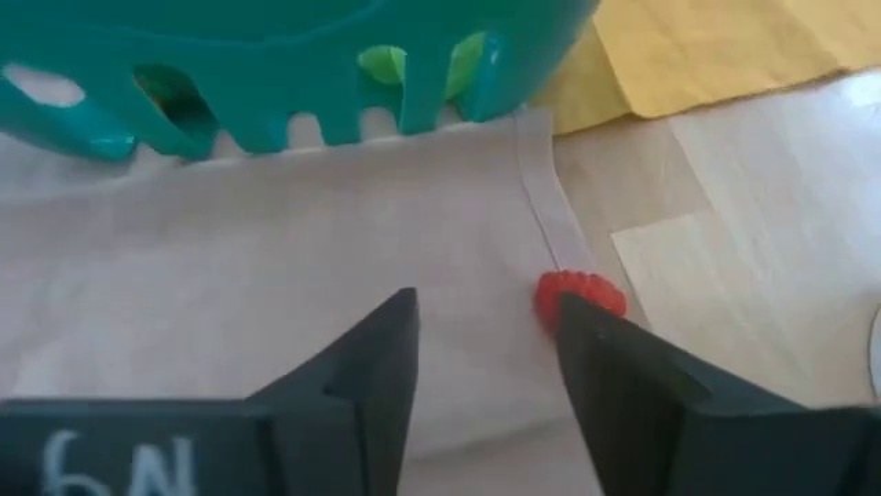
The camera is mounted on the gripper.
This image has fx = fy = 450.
Q1. How far should you strafe to line up with the tan cloth at (675, 55)? Roughly is fine.
A1. 9 cm right

Q2. Seen from my wrist camera, is the tan cloth at (675, 55) above or below my line, and how far? Roughly is fine.
A2. 7 cm up

Q3. The tan cloth at (675, 55) — how far ahead of the fingertips along the approach axis? Roughly is fine.
A3. roughly 11 cm

